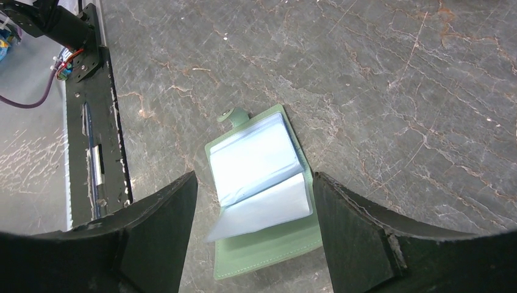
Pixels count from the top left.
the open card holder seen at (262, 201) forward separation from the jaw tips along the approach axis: 0.037 m.
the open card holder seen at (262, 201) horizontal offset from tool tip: Right by 0.007 m.
